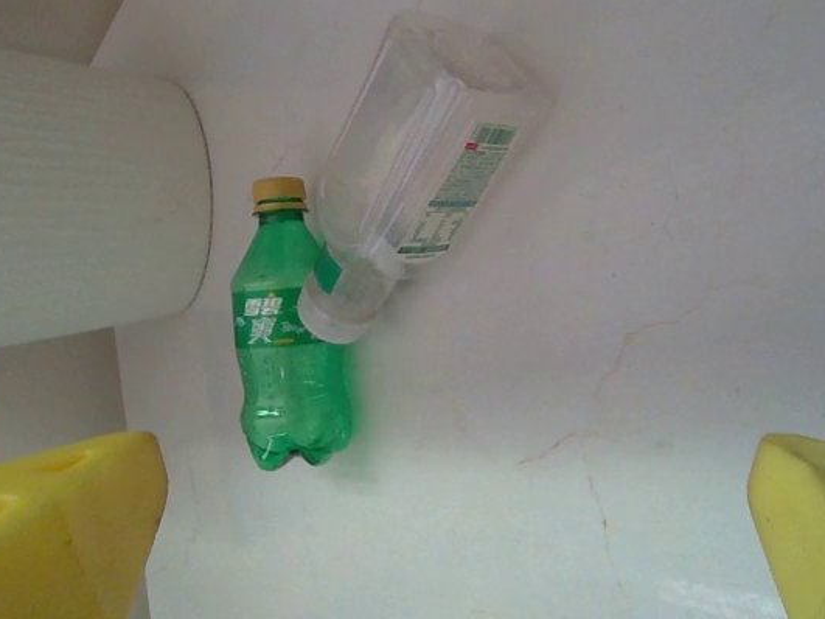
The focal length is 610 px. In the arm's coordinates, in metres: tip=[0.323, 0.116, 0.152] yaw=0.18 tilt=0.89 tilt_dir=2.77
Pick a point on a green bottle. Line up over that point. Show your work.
Green bottle: pixel (289, 347)
Going straight down, the gripper lands at: (780, 341)
Gap right in the picture ~ -0.228 m
Gap up in the picture ~ -0.032 m
Picture right, in the arm's axes = (cos(yaw), sin(yaw)) = (cos(0.18), sin(0.18)) = (0.984, 0.179)
Picture up, in the arm's axes = (-sin(yaw), cos(yaw)) = (-0.179, 0.984)
Move = gap right * picture right + gap up * picture up = -0.228 * (0.984, 0.179) + (-0.032) * (-0.179, 0.984) = (-0.219, -0.072) m
New position = tip + move = (0.323, 0.116) + (-0.219, -0.072) = (0.104, 0.044) m
Distance to move = sqrt((-0.219)**2 + (-0.072)**2) = 0.231 m
Lined up to begin with (within 0.02 m)? 0.231 >= 0.02, so no
